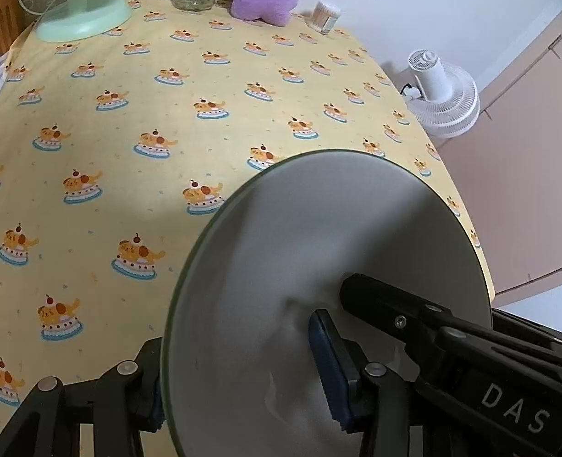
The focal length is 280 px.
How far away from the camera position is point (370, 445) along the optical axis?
0.048 m

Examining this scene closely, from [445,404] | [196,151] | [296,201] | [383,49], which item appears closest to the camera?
[445,404]

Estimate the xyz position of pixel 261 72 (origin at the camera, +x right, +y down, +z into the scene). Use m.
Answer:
(-0.023, -0.224, 0.360)

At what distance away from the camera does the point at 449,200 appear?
1.397 feet

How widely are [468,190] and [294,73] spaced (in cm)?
116.6

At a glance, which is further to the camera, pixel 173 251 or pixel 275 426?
pixel 173 251

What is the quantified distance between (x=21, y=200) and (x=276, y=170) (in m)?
0.245

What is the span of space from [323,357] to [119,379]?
0.068m

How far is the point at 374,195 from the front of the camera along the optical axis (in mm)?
103

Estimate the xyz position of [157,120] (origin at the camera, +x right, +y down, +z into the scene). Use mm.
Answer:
(-127, -115, 259)

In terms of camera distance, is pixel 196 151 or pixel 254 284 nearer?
pixel 254 284

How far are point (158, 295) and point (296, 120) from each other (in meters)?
0.262

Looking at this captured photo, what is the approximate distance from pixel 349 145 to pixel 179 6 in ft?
1.299

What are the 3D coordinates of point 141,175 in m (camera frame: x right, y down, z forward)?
(-0.124, -0.049, 0.229)

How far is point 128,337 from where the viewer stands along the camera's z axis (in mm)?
175

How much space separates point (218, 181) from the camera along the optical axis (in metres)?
0.258

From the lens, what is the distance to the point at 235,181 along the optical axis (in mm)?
266

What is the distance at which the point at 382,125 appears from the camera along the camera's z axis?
424 mm

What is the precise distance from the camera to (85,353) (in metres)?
0.155

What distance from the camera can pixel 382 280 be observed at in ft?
0.412

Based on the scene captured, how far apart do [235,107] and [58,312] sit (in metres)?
0.281

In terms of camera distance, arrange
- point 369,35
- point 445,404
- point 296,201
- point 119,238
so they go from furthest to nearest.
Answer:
point 369,35 → point 119,238 → point 296,201 → point 445,404

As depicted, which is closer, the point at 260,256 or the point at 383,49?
the point at 260,256
